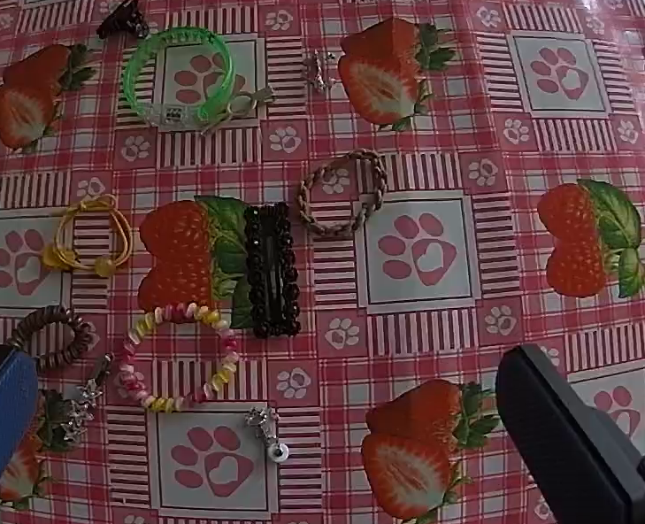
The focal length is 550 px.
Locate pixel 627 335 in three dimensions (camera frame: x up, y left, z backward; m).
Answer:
(-0.055, -0.206, -0.324)

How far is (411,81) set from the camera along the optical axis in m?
0.349

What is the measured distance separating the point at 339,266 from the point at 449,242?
2.77 inches

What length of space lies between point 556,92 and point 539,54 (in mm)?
32

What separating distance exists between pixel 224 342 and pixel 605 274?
0.818ft

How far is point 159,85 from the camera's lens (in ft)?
1.132

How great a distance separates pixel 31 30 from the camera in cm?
35.1

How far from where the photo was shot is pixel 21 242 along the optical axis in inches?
12.63

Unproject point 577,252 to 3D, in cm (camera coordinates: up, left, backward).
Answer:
(0.2, -16.8, -33.2)

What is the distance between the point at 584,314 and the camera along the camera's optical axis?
32.5 centimetres

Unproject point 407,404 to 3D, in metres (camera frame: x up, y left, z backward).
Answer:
(-0.084, -0.051, -0.312)

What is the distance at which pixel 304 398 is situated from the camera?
12.31 inches

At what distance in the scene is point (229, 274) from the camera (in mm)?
323

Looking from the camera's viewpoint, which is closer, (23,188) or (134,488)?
(134,488)

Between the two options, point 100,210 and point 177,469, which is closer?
point 177,469

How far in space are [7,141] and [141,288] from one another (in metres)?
0.152

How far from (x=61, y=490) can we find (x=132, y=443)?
6.1cm

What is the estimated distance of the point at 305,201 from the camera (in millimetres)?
328

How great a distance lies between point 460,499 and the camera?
302mm

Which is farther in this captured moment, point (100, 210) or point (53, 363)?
point (100, 210)

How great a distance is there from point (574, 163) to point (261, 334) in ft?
0.778
